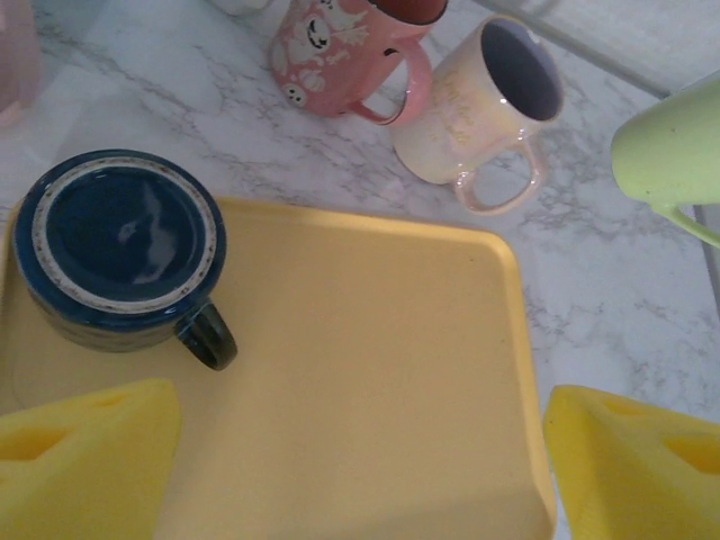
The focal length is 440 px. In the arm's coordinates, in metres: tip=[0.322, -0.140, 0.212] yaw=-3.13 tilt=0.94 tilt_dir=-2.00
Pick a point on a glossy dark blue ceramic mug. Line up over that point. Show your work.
Glossy dark blue ceramic mug: at (118, 235)
Where the gripper would land: (196, 404)
Offset right in the picture ≈ -0.054 m
Offset up in the picture ≈ 0.069 m
Picture right, in the arm's axes = (cos(yaw), sin(yaw)) = (cos(-3.13), sin(-3.13)) = (-1.000, -0.012)
Picture up, in the arm's axes = (-sin(yaw), cos(yaw)) = (0.012, -1.000)
Move = offset right × picture right + offset up × picture up = -0.054 × (-1.000, -0.012) + 0.069 × (0.012, -1.000) = (0.055, -0.068) m
Goal = tip + move = (0.322, -0.140) + (0.055, -0.068) = (0.377, -0.208) m
Length of the move = √(0.055² + (-0.068)²) = 0.087 m
Lined up already (within 0.02 m)? 0.087 ≥ 0.02, so no
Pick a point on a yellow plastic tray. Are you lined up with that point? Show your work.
Yellow plastic tray: at (374, 413)
Where the gripper would land: (196, 404)
Offset right in the picture ≈ 0.123 m
Offset up in the picture ≈ -0.004 m
Picture right, in the arm's axes = (cos(yaw), sin(yaw)) = (cos(-3.13), sin(-3.13)) = (-1.000, -0.012)
Picture up, in the arm's axes = (-sin(yaw), cos(yaw)) = (0.012, -1.000)
Move = offset right × picture right + offset up × picture up = 0.123 × (-1.000, -0.012) + (-0.004) × (0.012, -1.000) = (-0.123, 0.003) m
Goal = tip + move = (0.322, -0.140) + (-0.123, 0.003) = (0.199, -0.137) m
Length of the move = √((-0.123)² + 0.003²) = 0.123 m
Lined up (within 0.02 m)? 0.123 ≥ 0.02, so no
